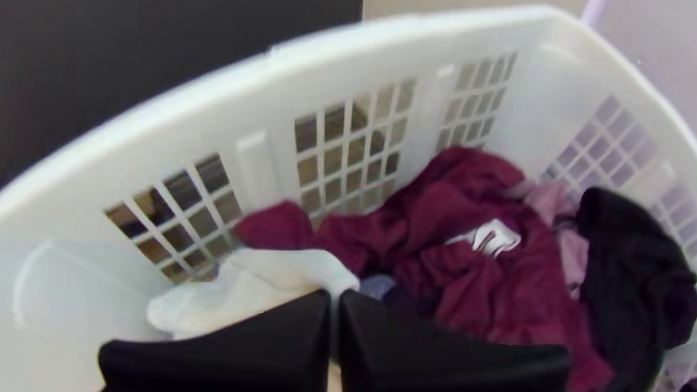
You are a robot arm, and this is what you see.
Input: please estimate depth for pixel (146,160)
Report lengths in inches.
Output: 6.2 in
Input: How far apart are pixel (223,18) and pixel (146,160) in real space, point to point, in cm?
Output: 62.4 cm
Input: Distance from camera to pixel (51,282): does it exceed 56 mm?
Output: yes
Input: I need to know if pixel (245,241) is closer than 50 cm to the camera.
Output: yes
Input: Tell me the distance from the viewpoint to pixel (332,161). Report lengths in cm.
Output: 26.1 cm
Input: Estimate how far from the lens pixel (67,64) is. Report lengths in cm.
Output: 46.4 cm
